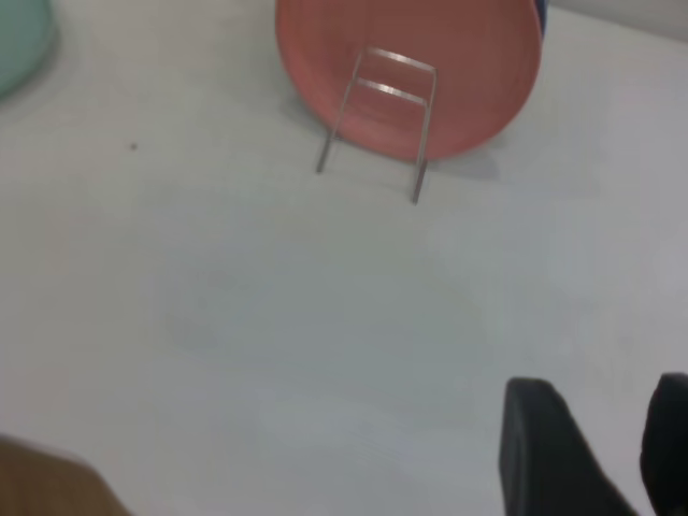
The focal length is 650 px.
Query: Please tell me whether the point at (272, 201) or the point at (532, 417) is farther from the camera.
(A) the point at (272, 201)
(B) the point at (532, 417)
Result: (A)
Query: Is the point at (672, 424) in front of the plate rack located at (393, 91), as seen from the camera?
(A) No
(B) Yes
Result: (B)
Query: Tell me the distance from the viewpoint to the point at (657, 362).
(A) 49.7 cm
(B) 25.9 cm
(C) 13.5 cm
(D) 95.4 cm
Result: (A)
